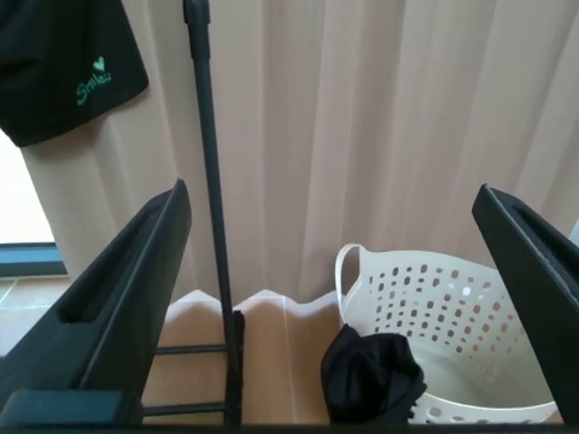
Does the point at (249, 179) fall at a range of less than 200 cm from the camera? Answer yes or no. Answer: Yes.
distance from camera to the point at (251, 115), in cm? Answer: Close to 90.4 cm.
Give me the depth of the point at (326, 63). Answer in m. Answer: Approximately 0.824 m.
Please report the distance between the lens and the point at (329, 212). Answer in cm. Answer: Roughly 101.5 cm.
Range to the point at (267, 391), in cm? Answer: I'd say 92.6 cm.
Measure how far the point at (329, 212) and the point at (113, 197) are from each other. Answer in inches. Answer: Around 21.1 in.
